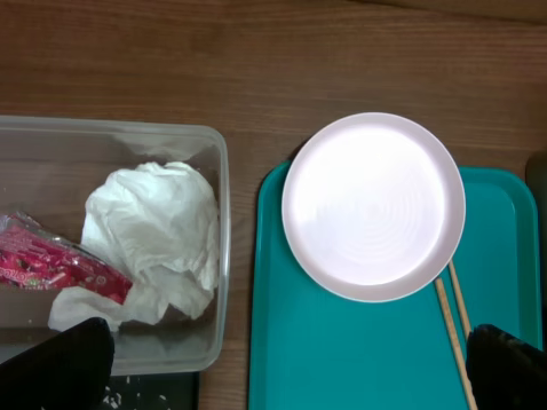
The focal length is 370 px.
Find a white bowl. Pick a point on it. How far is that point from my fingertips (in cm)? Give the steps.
Where the fingertips would meet: at (288, 339), depth ≈ 9.5 cm
White bowl: at (375, 204), depth ≈ 38.9 cm
Ahead = object depth − fingertip depth = 38.9 − 9.5 = 29.4 cm
Right of the fingertips ≈ 8.9 cm
Down from the fingertips ≈ -3.8 cm
Distance = √(ahead² + right² + down²) = √(29.4² + 8.9² + (-3.8)²) = 31.0 cm
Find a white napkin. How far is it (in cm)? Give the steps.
Pixel: (151, 225)
Edges: (133, 171), (133, 320)
Size in the image = 320 − 171 = 149 px
Actual size ≈ 13.8 cm
Distance = focal length × actual size / size in the image = 370 × 13.8 / 149 = 34.3 cm
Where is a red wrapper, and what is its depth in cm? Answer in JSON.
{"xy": [32, 259], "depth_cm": 32.4}
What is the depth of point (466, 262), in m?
0.41
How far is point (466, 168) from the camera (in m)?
0.41
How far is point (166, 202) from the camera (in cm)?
35.0
